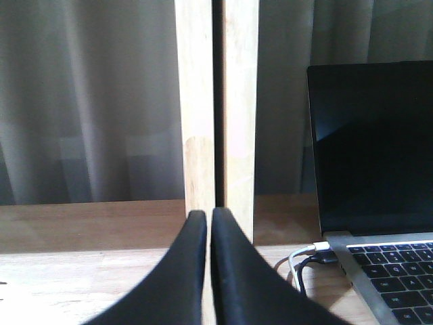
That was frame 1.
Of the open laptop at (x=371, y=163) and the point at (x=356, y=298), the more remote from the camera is the open laptop at (x=371, y=163).
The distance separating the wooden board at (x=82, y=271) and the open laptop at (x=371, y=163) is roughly 37.3 cm.
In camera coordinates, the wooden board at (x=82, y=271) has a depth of 38.3 cm.
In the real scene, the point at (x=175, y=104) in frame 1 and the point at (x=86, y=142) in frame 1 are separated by 16.5 cm, point to point.
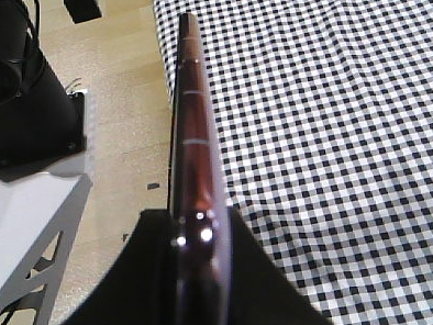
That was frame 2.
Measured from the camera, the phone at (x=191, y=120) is 12.5 cm away.
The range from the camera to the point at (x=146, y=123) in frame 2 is 156.7 cm.
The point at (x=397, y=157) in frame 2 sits 79.2 cm from the camera.
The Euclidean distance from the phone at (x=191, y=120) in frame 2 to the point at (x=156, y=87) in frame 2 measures 154.6 cm.
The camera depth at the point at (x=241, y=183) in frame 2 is 80.3 cm.
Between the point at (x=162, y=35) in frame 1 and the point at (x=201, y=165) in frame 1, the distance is 39.9 cm.
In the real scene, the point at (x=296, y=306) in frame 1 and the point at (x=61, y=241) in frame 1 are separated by 43.8 cm, point to point.
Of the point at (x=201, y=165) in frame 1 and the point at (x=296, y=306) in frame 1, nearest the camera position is the point at (x=296, y=306) in frame 1.
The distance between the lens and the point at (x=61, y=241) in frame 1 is 43.8 cm.
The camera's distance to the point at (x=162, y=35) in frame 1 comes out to 53.8 cm.
